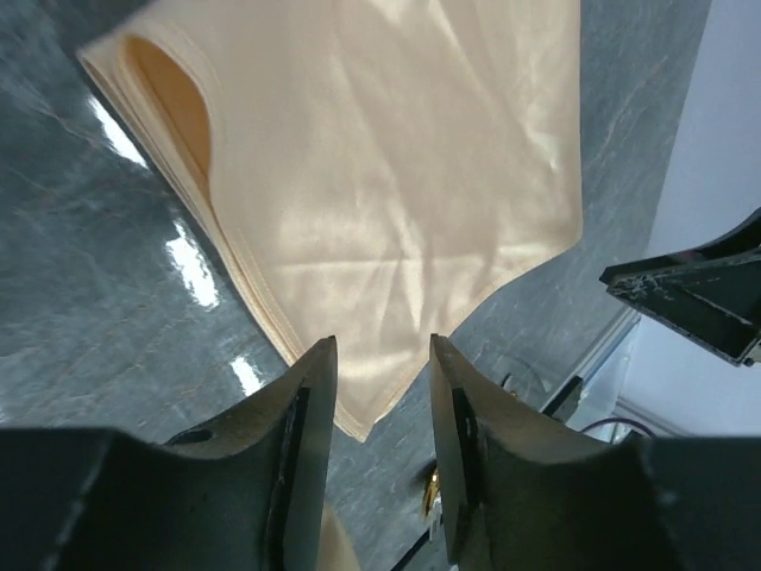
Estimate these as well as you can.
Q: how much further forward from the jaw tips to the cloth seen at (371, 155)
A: 10.0cm ahead.
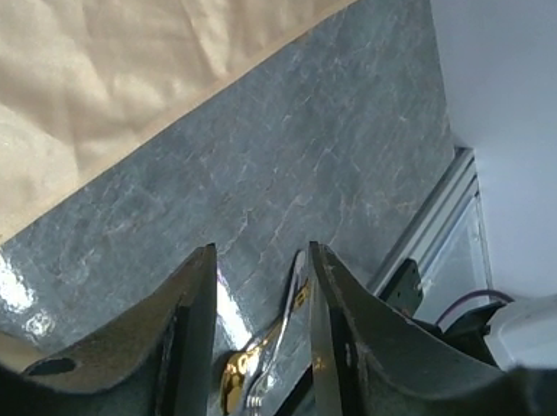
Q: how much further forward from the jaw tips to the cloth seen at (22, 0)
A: 17.6cm ahead.
